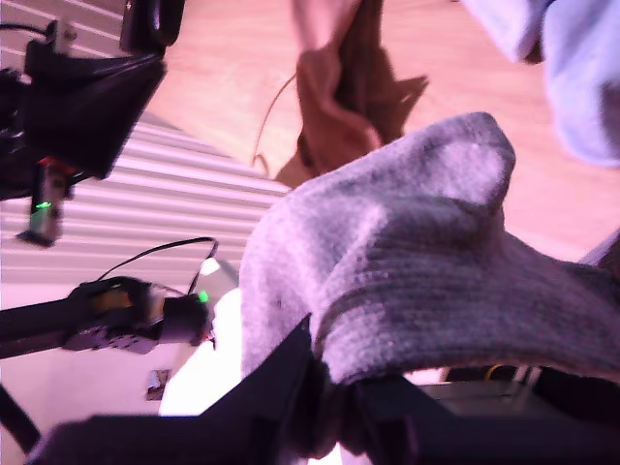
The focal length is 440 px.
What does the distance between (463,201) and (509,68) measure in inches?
7.97

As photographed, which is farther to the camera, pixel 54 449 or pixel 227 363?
pixel 227 363

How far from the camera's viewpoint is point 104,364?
1491 millimetres

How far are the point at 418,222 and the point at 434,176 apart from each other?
1.00 inches

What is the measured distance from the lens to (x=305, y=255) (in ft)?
0.390

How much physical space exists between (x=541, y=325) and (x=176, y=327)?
524 millimetres

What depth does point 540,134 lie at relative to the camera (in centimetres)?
26.1

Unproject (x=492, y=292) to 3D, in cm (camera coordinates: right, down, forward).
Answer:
(4.4, 1.4, 11.0)

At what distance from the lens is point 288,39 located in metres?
0.498

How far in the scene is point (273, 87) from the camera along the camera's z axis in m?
0.514

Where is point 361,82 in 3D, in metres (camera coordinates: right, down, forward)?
(0.039, -0.132, 0.382)

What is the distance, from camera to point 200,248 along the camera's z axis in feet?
4.005

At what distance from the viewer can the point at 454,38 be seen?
31.6 cm

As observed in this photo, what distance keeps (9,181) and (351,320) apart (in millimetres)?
290

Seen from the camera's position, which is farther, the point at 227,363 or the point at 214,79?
the point at 214,79

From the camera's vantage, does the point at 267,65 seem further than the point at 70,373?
No

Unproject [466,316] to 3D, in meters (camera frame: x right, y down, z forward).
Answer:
(0.034, 0.019, 0.100)

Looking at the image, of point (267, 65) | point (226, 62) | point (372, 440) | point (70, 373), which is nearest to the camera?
point (372, 440)

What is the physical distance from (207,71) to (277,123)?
24.6 cm

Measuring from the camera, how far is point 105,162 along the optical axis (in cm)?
28.4

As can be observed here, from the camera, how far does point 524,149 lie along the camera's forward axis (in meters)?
0.268

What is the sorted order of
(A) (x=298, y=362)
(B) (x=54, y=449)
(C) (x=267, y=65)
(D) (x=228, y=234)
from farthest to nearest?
(D) (x=228, y=234) → (C) (x=267, y=65) → (A) (x=298, y=362) → (B) (x=54, y=449)

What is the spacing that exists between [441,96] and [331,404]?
28.0 cm
